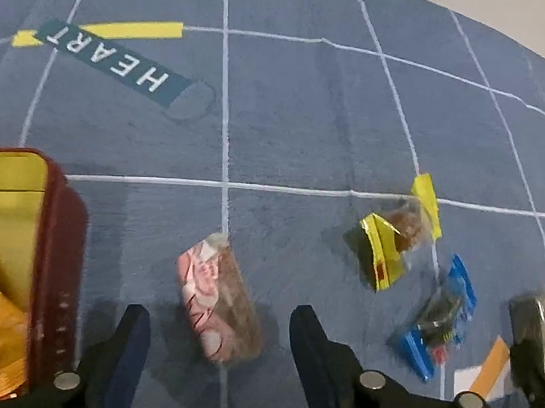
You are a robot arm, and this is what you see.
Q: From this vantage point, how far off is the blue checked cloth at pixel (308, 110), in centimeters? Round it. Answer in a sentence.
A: The camera sees the blue checked cloth at pixel (308, 110) at a depth of 20 centimeters.
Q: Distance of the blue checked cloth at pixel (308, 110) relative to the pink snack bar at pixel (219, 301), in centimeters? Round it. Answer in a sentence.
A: The straight-line distance between the pink snack bar at pixel (219, 301) and the blue checked cloth at pixel (308, 110) is 13 centimeters.
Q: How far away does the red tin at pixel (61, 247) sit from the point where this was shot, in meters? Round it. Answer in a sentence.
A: In camera coordinates, the red tin at pixel (61, 247) has a depth of 0.14 meters.
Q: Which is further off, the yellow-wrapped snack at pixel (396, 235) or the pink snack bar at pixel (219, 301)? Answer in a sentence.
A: For the yellow-wrapped snack at pixel (396, 235) versus the pink snack bar at pixel (219, 301), the deeper object is the yellow-wrapped snack.
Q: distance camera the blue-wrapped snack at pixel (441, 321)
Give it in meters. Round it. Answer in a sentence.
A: In this image, the depth of the blue-wrapped snack at pixel (441, 321) is roughly 0.15 meters.
